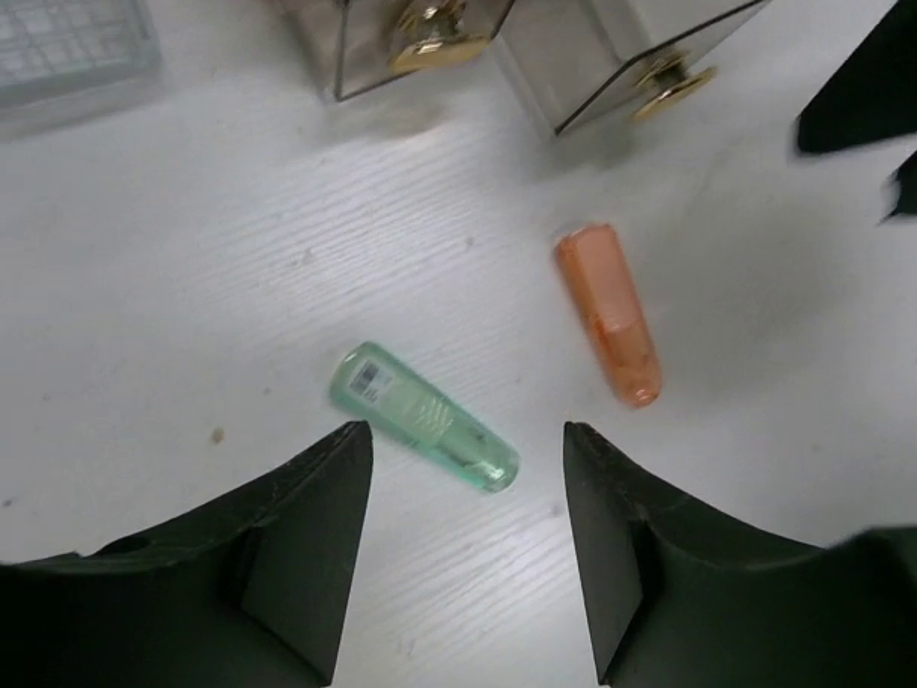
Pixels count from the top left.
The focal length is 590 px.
[request] If the gold knob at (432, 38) and the orange tube swapped places, would the gold knob end up farther left in the picture?
(1) yes
(2) no
[reply] 2
[request] Reading the scene right to left like a line of text, which comes first, the orange tube or the gold knob?
(1) the orange tube
(2) the gold knob
[reply] 1
[request] If the robot must leave behind whichever item appears nearer the bottom of the photo, which of the orange tube or the gold knob does it take?
(1) the orange tube
(2) the gold knob
[reply] 2
